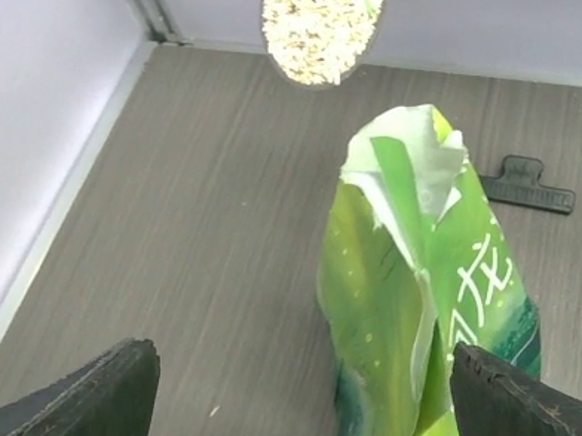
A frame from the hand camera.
Prompt: Relative to the gripper, is the black clip on the left? True or false?
Response: false

Prompt: How far is it, along the gripper's heading, from the fingertips to the black clip? Answer in cm. Roughly is fine. Spell it out.
Response: thirty-three centimetres

